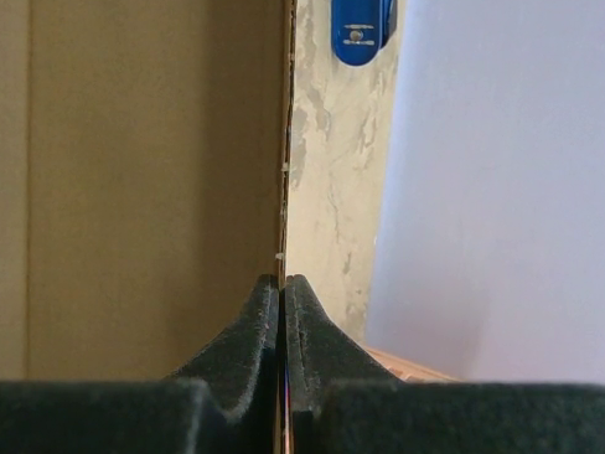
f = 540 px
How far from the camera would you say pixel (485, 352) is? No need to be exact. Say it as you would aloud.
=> fifty-nine centimetres
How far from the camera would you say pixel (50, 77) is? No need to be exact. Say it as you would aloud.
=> eighteen centimetres
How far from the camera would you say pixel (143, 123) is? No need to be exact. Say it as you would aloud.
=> eighteen centimetres
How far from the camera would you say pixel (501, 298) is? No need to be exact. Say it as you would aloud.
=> fifty-six centimetres
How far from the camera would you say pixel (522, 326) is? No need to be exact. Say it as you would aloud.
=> fifty-six centimetres
